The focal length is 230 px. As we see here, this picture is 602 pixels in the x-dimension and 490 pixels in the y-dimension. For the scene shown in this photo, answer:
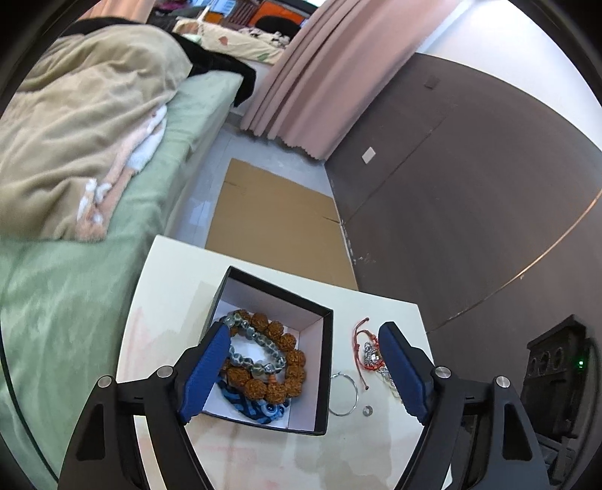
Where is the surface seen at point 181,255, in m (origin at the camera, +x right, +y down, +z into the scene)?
(-0.127, -0.007, 0.219)

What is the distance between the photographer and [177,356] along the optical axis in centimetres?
16.4

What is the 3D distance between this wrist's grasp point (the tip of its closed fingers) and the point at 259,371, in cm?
6.9

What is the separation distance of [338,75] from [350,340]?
1.467m

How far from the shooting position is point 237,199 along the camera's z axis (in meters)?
0.978

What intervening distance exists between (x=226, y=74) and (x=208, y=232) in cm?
70.1

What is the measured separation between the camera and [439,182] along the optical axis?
76.7 centimetres

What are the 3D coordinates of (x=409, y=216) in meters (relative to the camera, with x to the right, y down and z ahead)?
(0.442, -0.191, 0.880)

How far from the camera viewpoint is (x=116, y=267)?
0.580 feet

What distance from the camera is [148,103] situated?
26.9cm

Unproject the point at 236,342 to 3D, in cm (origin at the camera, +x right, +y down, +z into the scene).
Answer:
(-6.2, 7.4, 20.2)

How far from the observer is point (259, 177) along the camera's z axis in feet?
3.812

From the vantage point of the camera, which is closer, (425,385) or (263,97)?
(425,385)

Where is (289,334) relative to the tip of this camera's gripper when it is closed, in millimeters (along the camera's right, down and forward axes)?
(-13, 35, 86)

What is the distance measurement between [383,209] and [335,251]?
31.2cm

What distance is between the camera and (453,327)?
0.602 m

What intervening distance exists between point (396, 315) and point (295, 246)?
0.692m

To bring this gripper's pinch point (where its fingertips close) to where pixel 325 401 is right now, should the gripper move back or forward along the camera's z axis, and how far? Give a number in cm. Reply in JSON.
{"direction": "forward", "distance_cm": 2.5}

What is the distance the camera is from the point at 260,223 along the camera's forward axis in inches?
38.08

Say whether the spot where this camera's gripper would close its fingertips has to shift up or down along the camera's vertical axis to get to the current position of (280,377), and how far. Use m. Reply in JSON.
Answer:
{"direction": "down", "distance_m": 0.070}

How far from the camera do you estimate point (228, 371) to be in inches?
6.36

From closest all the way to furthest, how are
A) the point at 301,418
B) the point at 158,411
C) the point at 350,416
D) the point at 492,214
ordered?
the point at 158,411
the point at 301,418
the point at 350,416
the point at 492,214

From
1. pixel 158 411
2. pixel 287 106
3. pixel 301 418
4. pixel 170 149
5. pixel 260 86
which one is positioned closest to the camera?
pixel 158 411

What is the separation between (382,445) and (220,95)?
894 mm

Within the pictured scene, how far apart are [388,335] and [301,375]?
0.399 ft

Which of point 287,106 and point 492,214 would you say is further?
point 287,106

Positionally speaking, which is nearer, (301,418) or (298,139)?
(301,418)
